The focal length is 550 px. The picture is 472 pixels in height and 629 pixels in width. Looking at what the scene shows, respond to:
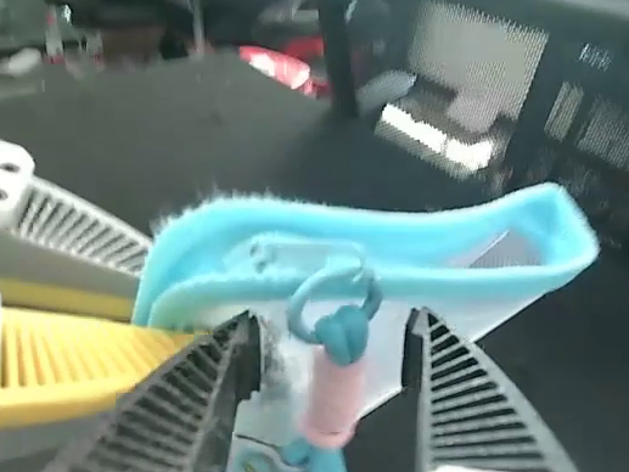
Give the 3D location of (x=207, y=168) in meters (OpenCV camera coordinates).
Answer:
(-0.096, -0.061, 0.494)

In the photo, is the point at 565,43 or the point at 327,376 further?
the point at 565,43

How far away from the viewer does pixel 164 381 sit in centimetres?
9.8

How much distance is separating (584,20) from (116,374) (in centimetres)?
39.4

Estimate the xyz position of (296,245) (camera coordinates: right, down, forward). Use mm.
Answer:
(-4, 2, 133)

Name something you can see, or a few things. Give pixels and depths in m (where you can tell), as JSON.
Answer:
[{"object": "pouch", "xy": [408, 251], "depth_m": 0.145}, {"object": "blue cord", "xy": [342, 332]}]

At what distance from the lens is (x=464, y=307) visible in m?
0.157

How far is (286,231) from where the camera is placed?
0.434ft

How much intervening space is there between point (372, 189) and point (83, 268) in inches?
14.35

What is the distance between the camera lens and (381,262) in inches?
5.62

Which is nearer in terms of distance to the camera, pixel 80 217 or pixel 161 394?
pixel 161 394

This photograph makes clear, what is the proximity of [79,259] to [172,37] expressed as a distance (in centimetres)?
196.4

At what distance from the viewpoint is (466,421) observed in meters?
0.094

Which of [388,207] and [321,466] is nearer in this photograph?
[321,466]

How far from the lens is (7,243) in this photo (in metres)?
0.139

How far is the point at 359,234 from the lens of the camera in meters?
0.136

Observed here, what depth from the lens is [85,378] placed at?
12.0cm

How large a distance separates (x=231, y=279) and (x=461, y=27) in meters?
0.396
